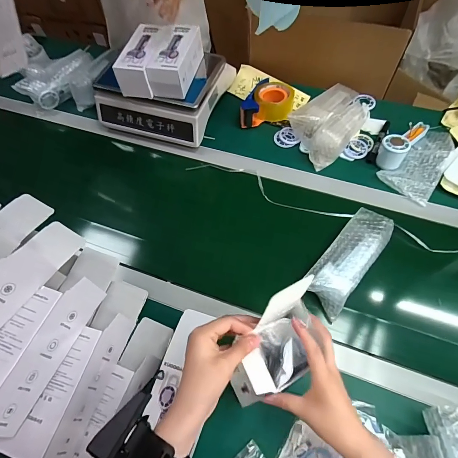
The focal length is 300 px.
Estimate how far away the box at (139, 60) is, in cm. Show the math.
Edge pixels: (144, 24), (130, 96)
Actual size ~ 16.9 cm
Size in pixels = sqrt((144 - 130)**2 + (96 - 24)**2) = 73 px
Distance from the camera = focal length * actual size / size in pixels = 300 * 16.9 / 73 = 69.5 cm
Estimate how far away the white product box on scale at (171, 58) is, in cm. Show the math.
Edge pixels: (193, 25), (160, 97)
Actual size ~ 17.9 cm
Size in pixels = sqrt((193 - 160)**2 + (97 - 25)**2) = 79 px
Distance from the camera = focal length * actual size / size in pixels = 300 * 17.9 / 79 = 68.0 cm
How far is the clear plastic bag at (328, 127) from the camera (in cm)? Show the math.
Edge pixels: (301, 144), (364, 104)
Actual size ~ 17.6 cm
Size in pixels = sqrt((364 - 301)**2 + (144 - 104)**2) = 75 px
Distance from the camera = focal length * actual size / size in pixels = 300 * 17.6 / 75 = 70.4 cm
